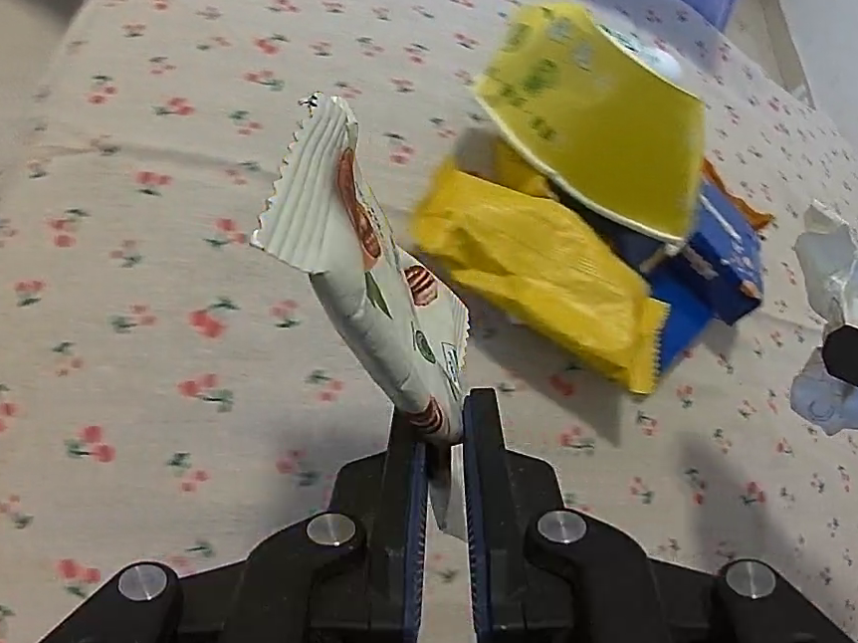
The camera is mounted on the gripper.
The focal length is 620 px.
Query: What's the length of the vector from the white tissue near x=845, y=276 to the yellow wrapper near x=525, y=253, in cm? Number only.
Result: 15
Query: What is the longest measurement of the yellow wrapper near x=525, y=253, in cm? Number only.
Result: 12
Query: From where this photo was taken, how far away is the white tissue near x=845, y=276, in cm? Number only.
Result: 24
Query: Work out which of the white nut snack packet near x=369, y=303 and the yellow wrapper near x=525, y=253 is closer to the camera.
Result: white nut snack packet
